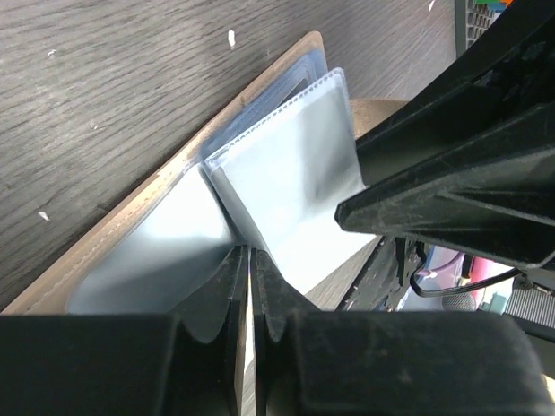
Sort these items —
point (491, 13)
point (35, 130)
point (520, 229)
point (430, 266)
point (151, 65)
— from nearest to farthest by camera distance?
1. point (35, 130)
2. point (151, 65)
3. point (520, 229)
4. point (491, 13)
5. point (430, 266)

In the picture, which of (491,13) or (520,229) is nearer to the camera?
(520,229)

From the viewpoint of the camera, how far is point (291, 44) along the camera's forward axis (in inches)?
6.17

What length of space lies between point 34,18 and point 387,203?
0.115m

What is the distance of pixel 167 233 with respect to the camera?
0.120m

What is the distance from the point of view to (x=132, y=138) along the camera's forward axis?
4.09 inches

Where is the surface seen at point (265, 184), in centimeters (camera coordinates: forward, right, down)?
(13.7, -0.4, -0.8)

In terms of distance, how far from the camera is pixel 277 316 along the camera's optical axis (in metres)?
0.082

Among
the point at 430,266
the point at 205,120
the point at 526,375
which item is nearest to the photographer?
the point at 526,375

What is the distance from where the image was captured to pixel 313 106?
136 millimetres

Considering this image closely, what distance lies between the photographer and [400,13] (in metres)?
0.246

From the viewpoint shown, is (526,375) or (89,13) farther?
(89,13)

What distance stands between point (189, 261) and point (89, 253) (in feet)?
0.129

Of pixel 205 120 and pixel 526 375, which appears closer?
pixel 526 375

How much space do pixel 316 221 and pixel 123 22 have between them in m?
0.101

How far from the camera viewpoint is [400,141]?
156mm

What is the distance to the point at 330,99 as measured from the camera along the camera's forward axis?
0.456ft

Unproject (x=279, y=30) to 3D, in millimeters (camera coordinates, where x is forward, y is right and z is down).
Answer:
(148, 1, -68)

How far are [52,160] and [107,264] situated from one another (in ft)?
0.109

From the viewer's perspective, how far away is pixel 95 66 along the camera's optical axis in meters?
0.091

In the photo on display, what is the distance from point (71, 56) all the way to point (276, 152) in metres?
0.069

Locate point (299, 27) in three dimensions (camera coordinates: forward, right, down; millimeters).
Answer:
(159, 9, -74)
